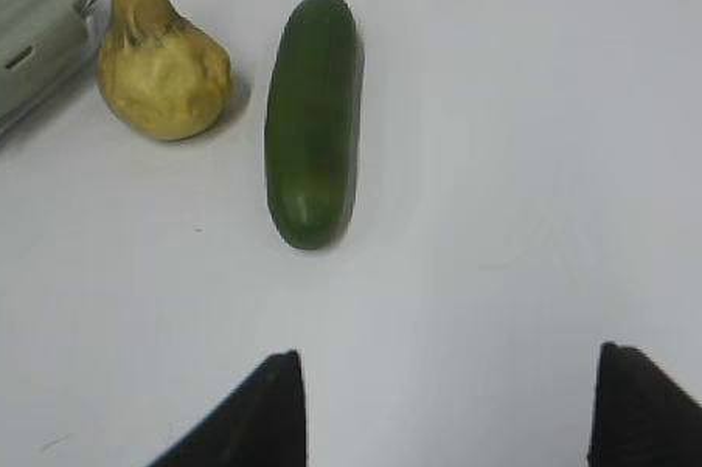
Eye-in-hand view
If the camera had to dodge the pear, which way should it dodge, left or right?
right

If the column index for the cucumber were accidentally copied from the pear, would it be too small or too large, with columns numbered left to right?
too small

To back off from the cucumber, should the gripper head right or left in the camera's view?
right

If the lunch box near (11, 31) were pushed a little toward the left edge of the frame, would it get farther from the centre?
yes

